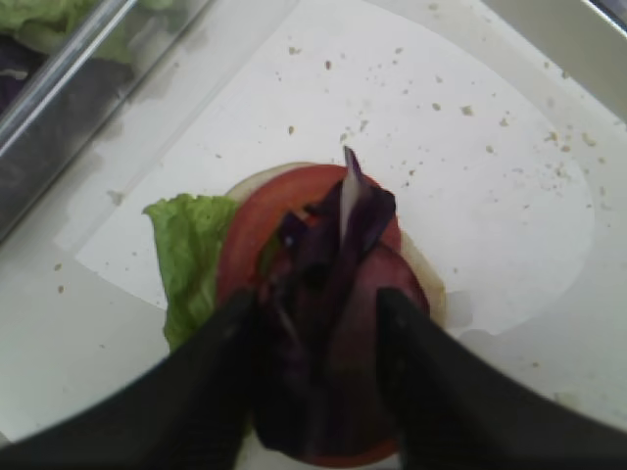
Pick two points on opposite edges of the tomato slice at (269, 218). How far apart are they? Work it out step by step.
Real size ≈ 4.8 cm
Edges: (216, 281), (315, 165)
Apparent size = √((315 − 216)² + (281 − 165)²) = 153 px
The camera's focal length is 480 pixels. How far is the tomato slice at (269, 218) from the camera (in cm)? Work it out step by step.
Distance = focal length × real size / apparent size = 480 × 4.8 / 153 = 15.1 cm
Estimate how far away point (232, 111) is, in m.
0.175
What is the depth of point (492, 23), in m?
0.173
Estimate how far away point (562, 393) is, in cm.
16.9
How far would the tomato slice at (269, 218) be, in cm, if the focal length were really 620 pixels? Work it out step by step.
Distance = focal length × real size / apparent size = 620 × 4.8 / 153 = 19.5 cm
